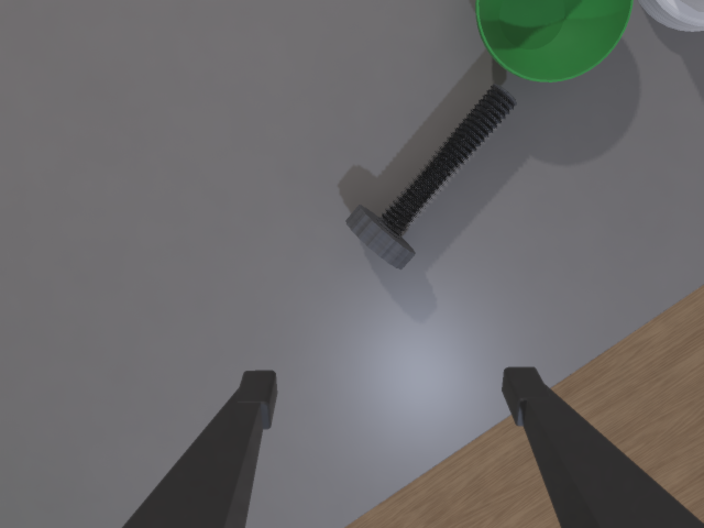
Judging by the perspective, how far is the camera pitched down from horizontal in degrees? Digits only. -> 76
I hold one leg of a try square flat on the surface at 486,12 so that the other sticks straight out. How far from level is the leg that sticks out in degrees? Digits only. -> 35
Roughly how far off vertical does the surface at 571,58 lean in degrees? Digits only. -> 30
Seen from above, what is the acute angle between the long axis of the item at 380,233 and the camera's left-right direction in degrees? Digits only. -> 50
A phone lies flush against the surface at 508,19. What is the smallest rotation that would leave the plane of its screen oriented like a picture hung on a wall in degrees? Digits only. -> 90
